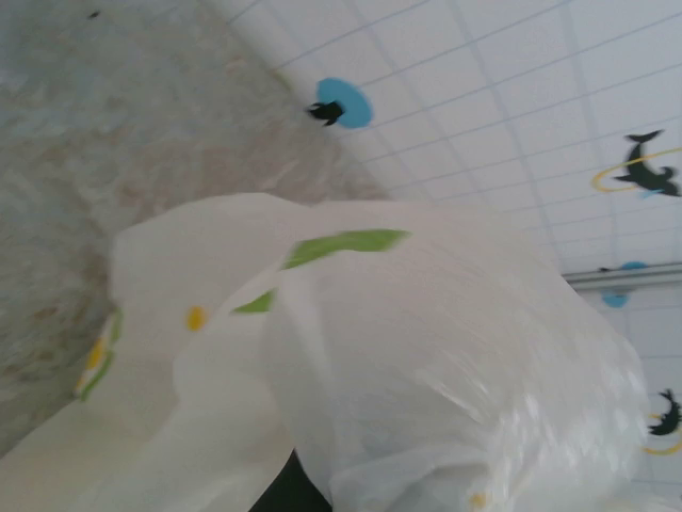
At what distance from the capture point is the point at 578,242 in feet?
2.480

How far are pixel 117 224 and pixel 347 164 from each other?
32.9cm

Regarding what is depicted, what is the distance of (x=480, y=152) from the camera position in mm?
566

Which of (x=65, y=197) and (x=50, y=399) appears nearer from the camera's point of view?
(x=50, y=399)

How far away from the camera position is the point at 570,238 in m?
0.747

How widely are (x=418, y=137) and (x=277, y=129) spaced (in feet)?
0.663

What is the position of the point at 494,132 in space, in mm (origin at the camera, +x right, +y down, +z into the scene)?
(197, -159, 529)

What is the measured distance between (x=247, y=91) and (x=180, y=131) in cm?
10.4

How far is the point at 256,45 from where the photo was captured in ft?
1.466

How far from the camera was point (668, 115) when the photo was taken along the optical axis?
18.59 inches

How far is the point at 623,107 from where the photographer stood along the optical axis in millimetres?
468

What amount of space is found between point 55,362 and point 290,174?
283 millimetres

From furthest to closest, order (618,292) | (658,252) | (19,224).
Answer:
(618,292) > (658,252) > (19,224)

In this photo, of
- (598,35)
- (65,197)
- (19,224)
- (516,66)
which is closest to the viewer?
(19,224)

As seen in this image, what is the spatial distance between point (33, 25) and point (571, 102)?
505mm

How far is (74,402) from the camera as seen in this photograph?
24.7 cm

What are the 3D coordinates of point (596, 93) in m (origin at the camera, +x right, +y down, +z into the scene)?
(0.283, -0.181, 0.456)

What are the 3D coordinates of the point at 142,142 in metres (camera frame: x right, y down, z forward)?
(-0.150, -0.087, 0.314)

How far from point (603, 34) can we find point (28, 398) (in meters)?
0.542

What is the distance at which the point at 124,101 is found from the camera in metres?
0.306

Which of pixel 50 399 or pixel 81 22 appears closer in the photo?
pixel 50 399

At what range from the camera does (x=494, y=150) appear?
1.838 feet

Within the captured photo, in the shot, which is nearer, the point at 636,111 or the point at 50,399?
the point at 50,399
